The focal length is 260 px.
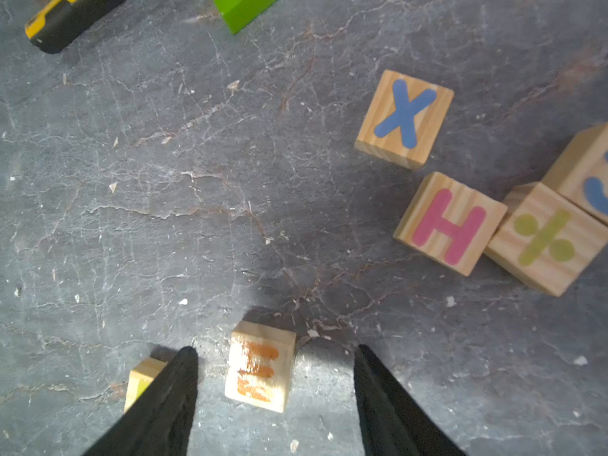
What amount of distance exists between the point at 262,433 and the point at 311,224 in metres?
0.105

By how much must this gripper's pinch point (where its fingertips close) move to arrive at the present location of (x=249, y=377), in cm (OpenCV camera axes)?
(-1.6, 1.7, 2.4)

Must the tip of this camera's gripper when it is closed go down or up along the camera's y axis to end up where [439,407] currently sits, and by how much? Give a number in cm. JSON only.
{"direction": "down", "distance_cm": 2.9}

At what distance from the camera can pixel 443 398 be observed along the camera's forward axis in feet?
0.417

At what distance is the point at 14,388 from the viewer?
5.79 inches

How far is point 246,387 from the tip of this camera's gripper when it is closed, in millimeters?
37

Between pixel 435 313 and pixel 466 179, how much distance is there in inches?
2.32

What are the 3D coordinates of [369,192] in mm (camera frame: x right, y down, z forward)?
(31, -16, 128)

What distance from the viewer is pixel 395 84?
112mm

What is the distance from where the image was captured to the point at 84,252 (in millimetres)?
141

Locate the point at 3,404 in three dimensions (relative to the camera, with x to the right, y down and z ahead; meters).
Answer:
(-0.196, 0.108, 0.148)

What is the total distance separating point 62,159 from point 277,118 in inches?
5.41

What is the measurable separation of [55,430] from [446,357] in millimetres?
228

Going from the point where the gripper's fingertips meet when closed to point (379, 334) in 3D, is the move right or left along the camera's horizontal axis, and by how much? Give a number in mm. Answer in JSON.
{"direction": "right", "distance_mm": 46}

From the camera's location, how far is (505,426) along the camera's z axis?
0.125 meters

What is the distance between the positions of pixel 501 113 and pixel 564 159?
0.095 ft

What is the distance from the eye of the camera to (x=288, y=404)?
0.133 m

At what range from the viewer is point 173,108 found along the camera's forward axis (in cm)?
13.5

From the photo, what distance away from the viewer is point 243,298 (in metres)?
0.134

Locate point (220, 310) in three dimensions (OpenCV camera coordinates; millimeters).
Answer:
(-46, 41, 135)

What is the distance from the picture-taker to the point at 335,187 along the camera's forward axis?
0.129m

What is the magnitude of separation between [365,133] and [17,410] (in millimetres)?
260
